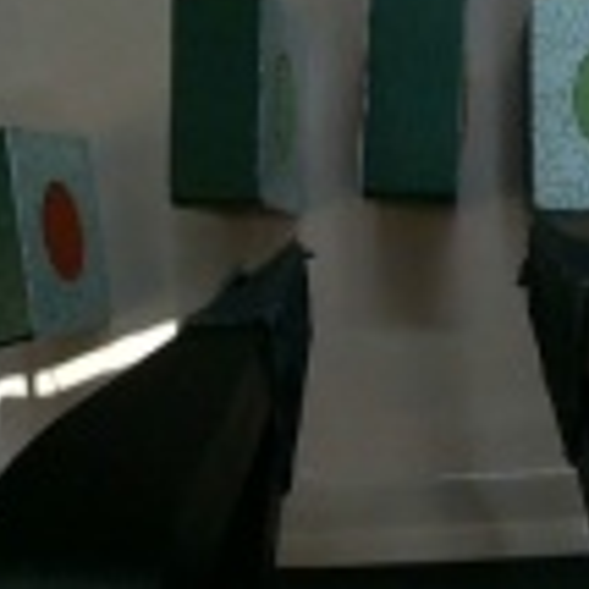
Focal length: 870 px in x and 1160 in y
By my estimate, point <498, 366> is 20.1 centimeters from the camera.
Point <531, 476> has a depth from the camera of 19.9 centimeters.
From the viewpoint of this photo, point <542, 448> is 19.9 centimeters away.
